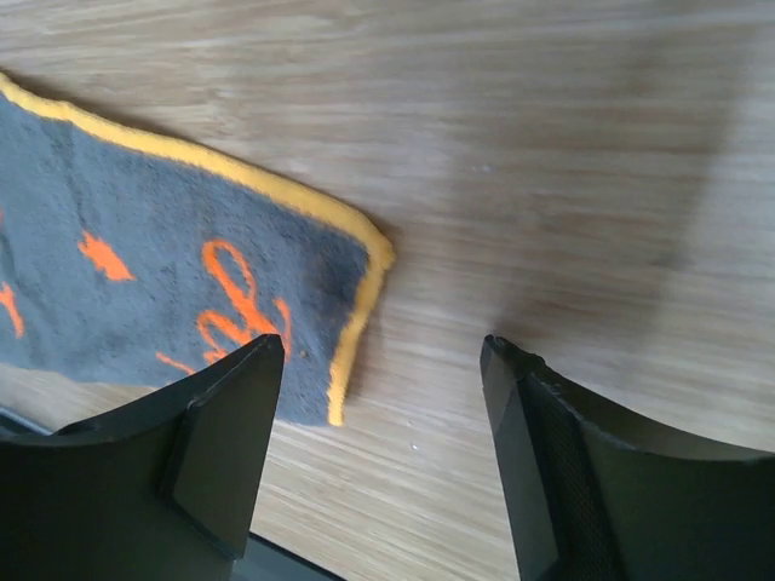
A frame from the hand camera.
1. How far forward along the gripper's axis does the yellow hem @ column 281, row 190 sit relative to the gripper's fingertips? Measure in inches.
2 in in the pointing direction.
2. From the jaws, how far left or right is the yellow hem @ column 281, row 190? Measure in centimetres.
Estimate: 3 cm to the left.
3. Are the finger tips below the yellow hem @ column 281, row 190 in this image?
Yes.
